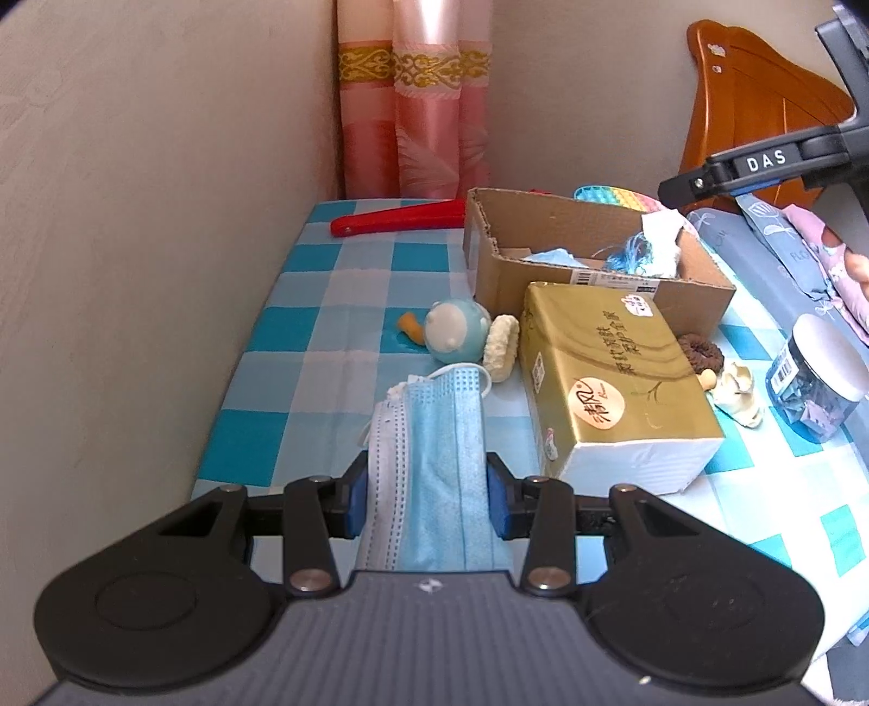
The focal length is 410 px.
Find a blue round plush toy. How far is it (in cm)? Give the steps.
Pixel: (457, 325)
Opposite edges: (423, 331), (488, 331)
Size in pixels = 488 - 423 = 65 px
Real size: about 4.4 cm
Depth = focal length * real size / size in pixels = 410 * 4.4 / 65 = 27.8 cm
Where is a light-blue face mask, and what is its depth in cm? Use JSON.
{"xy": [427, 516], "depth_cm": 12.0}
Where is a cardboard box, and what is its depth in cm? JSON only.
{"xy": [505, 224], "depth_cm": 37.7}
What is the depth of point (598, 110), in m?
0.93
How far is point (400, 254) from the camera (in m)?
0.40
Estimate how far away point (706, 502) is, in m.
0.21
